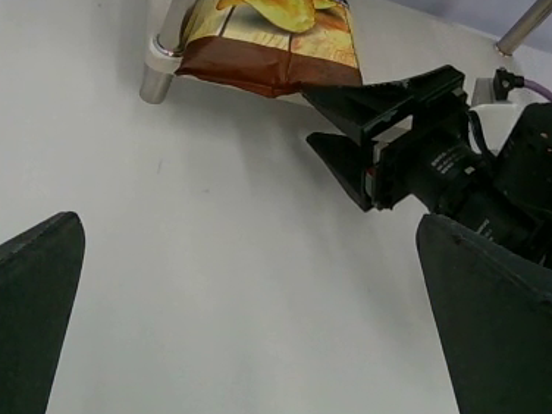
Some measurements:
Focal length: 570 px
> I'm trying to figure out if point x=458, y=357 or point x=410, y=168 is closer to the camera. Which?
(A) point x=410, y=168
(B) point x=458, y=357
(B) point x=458, y=357
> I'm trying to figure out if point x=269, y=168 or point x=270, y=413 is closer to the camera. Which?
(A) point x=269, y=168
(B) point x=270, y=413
(B) point x=270, y=413
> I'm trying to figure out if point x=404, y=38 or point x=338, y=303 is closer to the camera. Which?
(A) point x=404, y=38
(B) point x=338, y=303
(B) point x=338, y=303
